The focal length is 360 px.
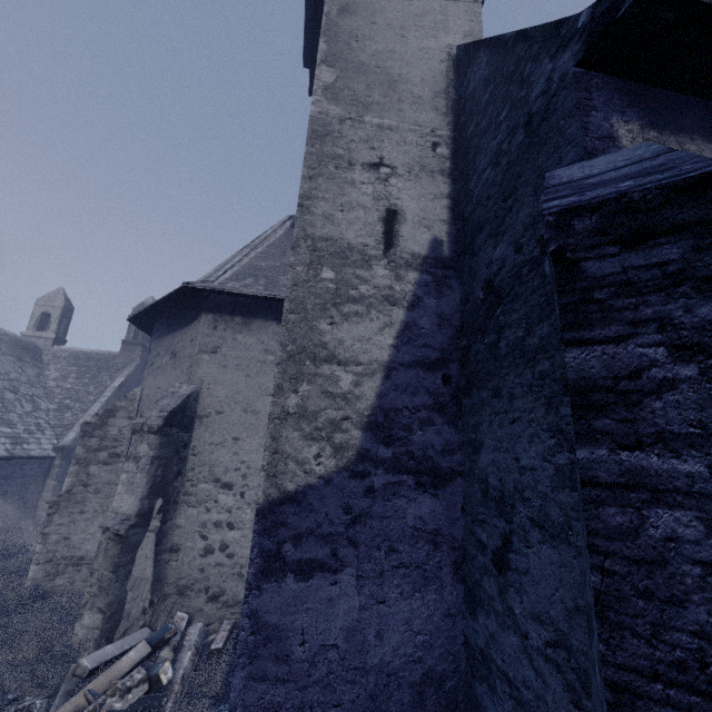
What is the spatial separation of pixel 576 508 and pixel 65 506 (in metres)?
11.0

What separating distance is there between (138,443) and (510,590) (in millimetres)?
6891

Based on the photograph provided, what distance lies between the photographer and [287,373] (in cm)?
443

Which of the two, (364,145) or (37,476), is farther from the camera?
(37,476)

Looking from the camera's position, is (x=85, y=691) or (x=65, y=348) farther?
(x=65, y=348)

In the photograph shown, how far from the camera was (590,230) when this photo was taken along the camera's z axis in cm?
164

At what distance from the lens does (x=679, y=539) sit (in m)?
1.24

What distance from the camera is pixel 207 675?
5.38m

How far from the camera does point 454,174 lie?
5.78 meters

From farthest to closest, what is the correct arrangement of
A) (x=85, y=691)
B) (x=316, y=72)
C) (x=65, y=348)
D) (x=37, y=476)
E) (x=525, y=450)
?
1. (x=65, y=348)
2. (x=37, y=476)
3. (x=316, y=72)
4. (x=85, y=691)
5. (x=525, y=450)

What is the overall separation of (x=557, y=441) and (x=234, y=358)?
7.28m

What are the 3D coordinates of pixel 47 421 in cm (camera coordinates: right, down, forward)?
(-1454, 306, 1677)

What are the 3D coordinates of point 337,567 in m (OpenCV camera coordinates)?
(-0.20, 2.34, 3.93)

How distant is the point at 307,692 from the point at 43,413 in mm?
19729

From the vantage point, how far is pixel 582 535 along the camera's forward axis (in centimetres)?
229

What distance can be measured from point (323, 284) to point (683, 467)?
4157 mm

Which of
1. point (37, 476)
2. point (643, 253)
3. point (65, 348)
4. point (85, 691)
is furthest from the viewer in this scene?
point (65, 348)

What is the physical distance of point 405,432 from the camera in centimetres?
447

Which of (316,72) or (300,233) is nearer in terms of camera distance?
(300,233)

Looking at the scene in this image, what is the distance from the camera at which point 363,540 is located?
4.05 meters

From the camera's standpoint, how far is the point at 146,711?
4516 mm

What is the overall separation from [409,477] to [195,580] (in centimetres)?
581

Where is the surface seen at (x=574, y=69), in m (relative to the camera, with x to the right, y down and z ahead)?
(1.94, -2.54, 3.15)
